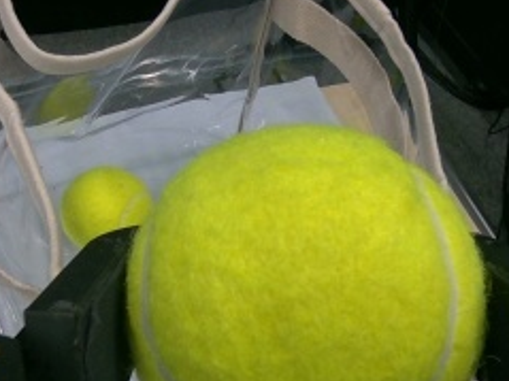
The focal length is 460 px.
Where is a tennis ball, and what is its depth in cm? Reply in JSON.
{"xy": [309, 301], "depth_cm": 6.9}
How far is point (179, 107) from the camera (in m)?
0.439
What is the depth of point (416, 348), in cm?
7.0
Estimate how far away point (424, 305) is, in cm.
7.1
